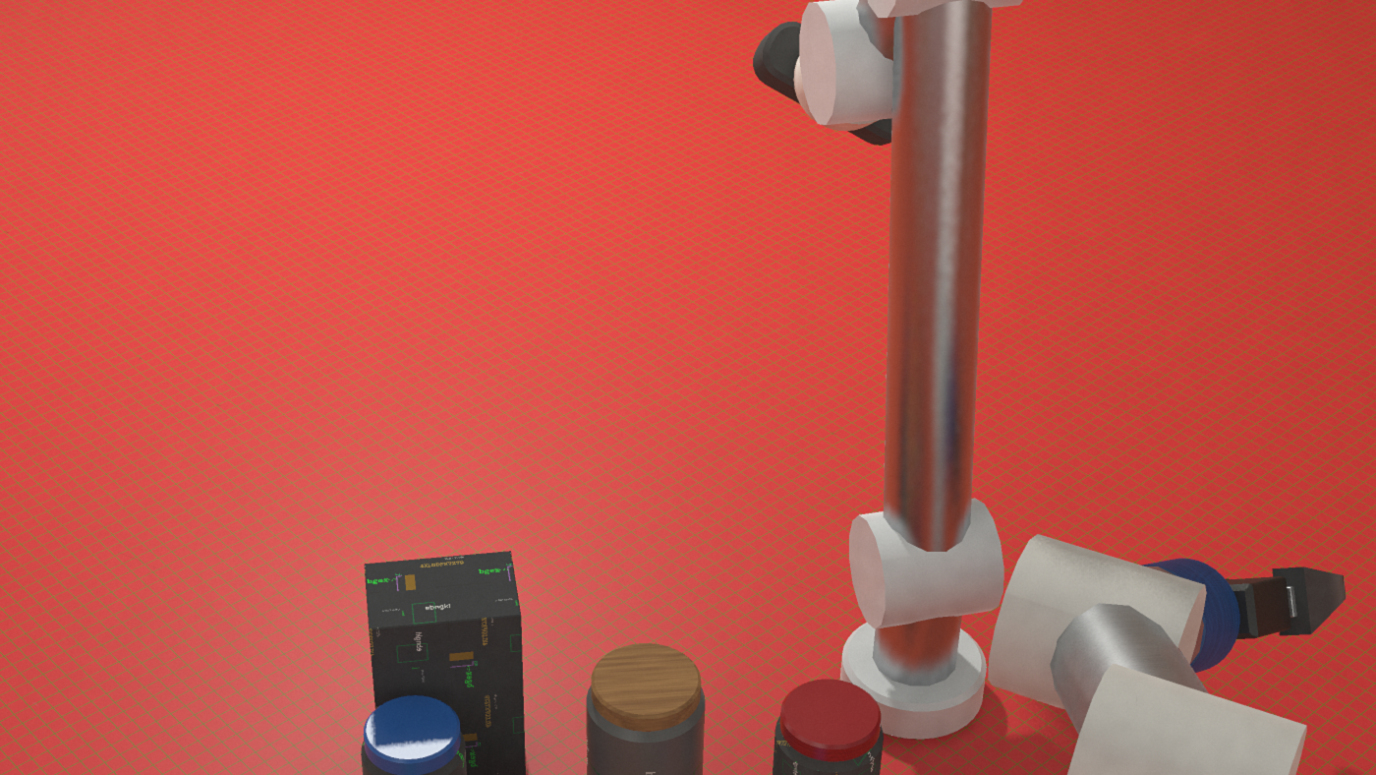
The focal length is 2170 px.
### What's the distance from my viewpoint to the jar at pixel x=645, y=713?
1.41 m

### The box at pixel x=454, y=647 or the point at x=476, y=22, which one's closer?
the box at pixel x=454, y=647

### Now find how far the box at pixel x=454, y=647 is from the point at x=1143, y=606.
0.46 m

### I'd like the distance from the camera to the point at x=1143, y=606.
1.26 m

### What's the distance to the point at x=362, y=613 from the camera position?
1.68 m

### distance from camera to the point at x=590, y=760?
1.46 m

### How far is the point at x=882, y=548 from me, looking through this camera?
1.50 m

### Compute the norm of the vector from the jar at pixel x=645, y=713 to the point at x=860, y=728.
0.14 m

